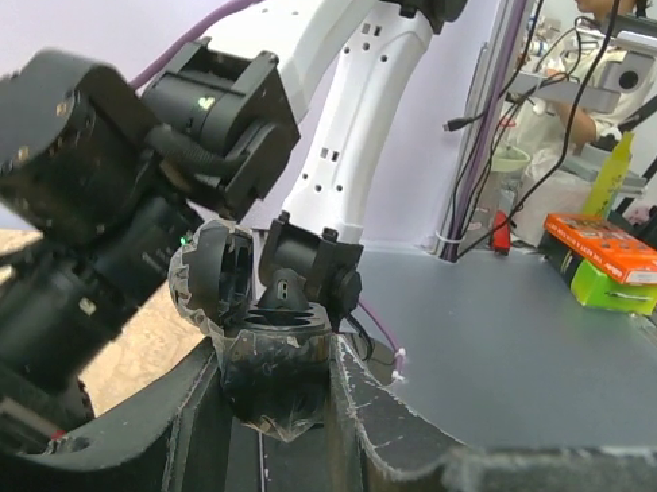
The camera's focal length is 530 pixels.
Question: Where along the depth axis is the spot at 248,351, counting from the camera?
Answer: The spot at 248,351 has a depth from the camera of 4.7 inches.

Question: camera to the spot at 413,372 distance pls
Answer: The spot at 413,372 sits 21.6 inches from the camera.

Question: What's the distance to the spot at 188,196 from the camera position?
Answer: The camera depth at the spot at 188,196 is 10.7 inches.

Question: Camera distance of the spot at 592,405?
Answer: The photo places the spot at 592,405 at a depth of 21.6 inches.

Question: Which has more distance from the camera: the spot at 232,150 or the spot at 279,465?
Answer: In this photo, of the spot at 279,465 and the spot at 232,150, the more distant one is the spot at 279,465.

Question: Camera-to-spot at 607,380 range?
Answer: The spot at 607,380 sits 23.4 inches from the camera.

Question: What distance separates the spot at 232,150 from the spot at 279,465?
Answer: distance from the spot at 232,150 to the spot at 279,465 is roughly 10.6 inches

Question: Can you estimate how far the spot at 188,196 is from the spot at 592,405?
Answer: The real-world distance between the spot at 592,405 and the spot at 188,196 is approximately 19.1 inches.

